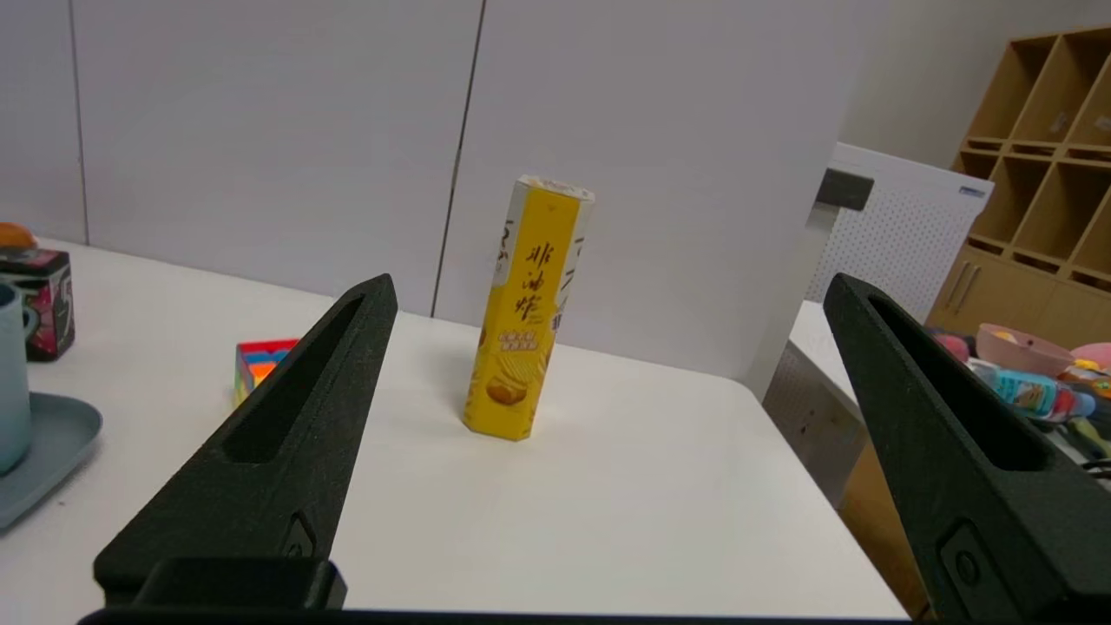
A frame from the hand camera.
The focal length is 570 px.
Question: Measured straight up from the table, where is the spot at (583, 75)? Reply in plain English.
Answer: Its height is 0.303 m.

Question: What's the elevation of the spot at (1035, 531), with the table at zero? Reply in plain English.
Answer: It's 0.237 m up.

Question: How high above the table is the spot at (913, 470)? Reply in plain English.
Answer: Its height is 0.230 m.

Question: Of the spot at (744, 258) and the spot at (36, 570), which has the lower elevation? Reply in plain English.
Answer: It's the spot at (36, 570).

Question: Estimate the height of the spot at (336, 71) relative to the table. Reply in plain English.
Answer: It's 0.251 m up.

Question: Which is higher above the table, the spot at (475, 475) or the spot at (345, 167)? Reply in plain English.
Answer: The spot at (345, 167) is higher.

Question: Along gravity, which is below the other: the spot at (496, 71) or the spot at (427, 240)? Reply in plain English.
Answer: It's the spot at (427, 240).

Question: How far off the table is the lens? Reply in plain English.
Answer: It's 0.269 m up.

